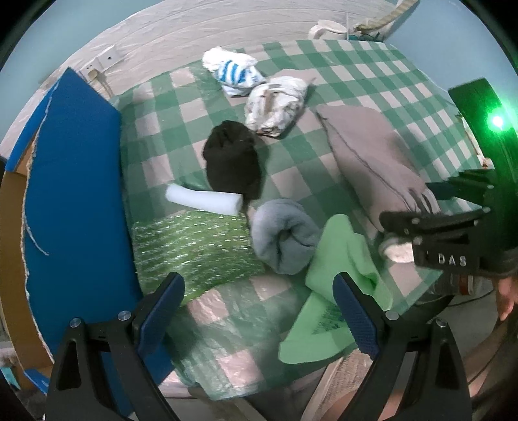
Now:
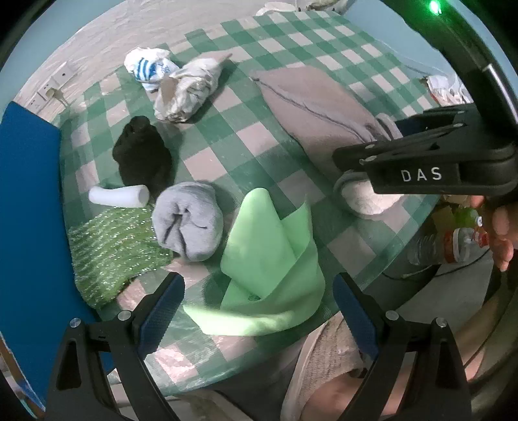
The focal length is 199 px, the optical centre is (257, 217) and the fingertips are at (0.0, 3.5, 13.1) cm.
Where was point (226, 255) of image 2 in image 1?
[311, 271]
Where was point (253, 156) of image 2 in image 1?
[334, 183]
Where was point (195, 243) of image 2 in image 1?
[293, 259]
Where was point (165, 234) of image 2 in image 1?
[266, 247]
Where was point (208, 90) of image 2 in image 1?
[296, 110]
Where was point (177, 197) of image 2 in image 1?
[289, 214]
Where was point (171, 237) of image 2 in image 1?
[270, 250]
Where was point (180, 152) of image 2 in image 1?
[267, 165]
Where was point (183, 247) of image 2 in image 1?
[278, 261]
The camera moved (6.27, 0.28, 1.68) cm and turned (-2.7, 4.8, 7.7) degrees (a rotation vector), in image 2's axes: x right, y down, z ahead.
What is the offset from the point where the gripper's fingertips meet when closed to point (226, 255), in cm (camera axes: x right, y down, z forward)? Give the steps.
In image 1: (311, 271)
Lens distortion: small
Corrected for the turn = (311, 271) rotated by (2.7, -4.8, -7.7) degrees = (299, 254)
Disparity in x = 299 − 226 = 73 px
Pixels from centre = 299 − 257 = 42 px
Depth = (focal length × move right − pixels from centre × move ahead) / disparity = (199 × 6.27 − 42 × 1.68) / 73 = (1247.73 − 70.56) / 73 = 1177.17 / 73 = 16.1 cm
Right of the camera = (x − centre x) × depth / focal length = (226 − 257) × 16.1 / 199 = -2.5 cm
Down from the camera = (y − centre y) × depth / focal length = (255 − 217) × 16.1 / 199 = 3.1 cm
Offset = (right, down, depth) − fingertips = (-2.5, 3.1, 16.1) − (0.0, 3.5, 13.1) = (-2.5, -0.4, 3.0) cm
If I closed now, would that point be between the fingertips? no
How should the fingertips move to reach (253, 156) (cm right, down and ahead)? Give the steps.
In image 1: (334, 183)
Lens distortion: too large to triangulate
Depth by eye ≈ 18.4 cm
Right of the camera ≈ -0.4 cm
Down from the camera ≈ -5.9 cm
Offset = (right, down, depth) − fingertips = (-0.4, -5.9, 18.4) − (0.0, 3.5, 13.1) = (-0.4, -9.4, 5.3) cm
If I closed now, would that point be between the fingertips? no
